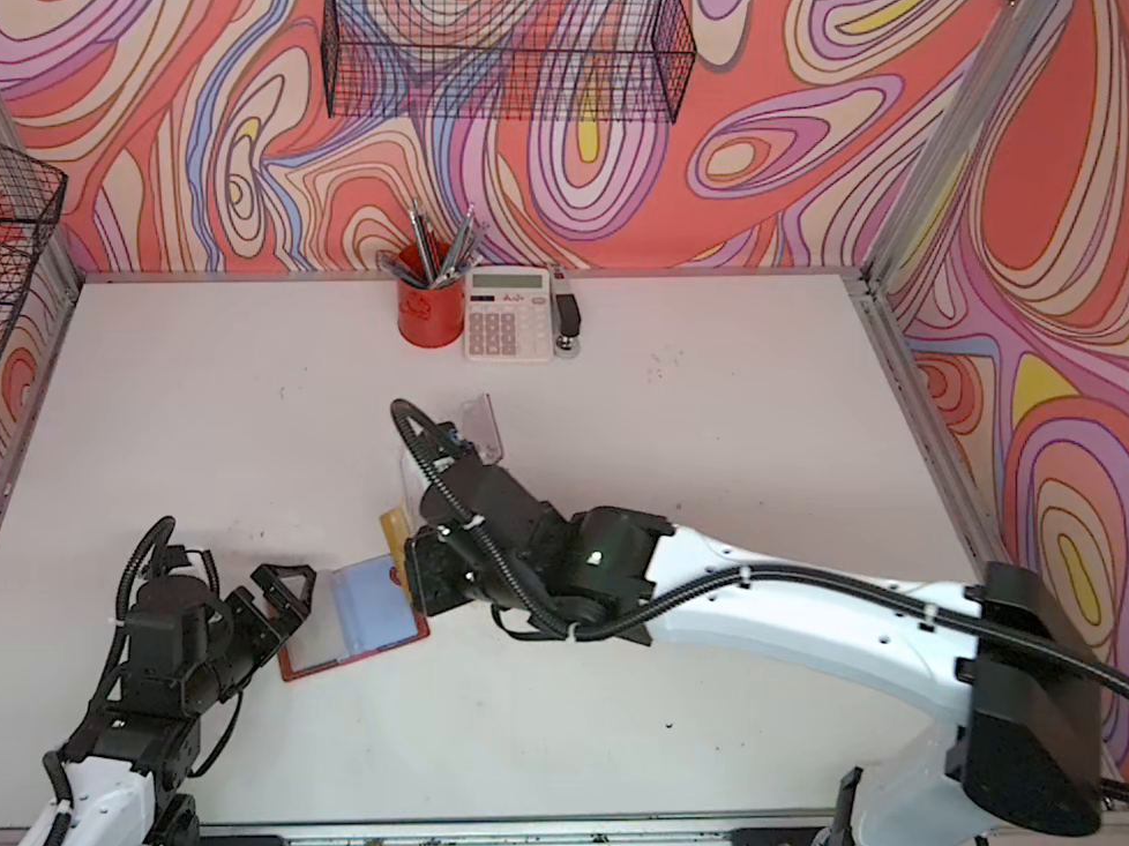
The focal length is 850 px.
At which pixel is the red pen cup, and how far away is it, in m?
(427, 317), 1.110 m
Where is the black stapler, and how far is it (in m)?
(568, 317), 1.129 m
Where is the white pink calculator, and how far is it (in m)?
(508, 312), 1.176 m
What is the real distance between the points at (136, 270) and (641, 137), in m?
0.76
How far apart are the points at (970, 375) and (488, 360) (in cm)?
61.3
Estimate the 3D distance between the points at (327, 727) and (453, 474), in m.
0.39
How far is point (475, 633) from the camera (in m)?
0.90
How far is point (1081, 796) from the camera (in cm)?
42.7
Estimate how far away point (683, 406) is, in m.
1.13
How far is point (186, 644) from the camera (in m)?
0.68
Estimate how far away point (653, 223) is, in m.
1.23
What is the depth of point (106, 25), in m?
0.98
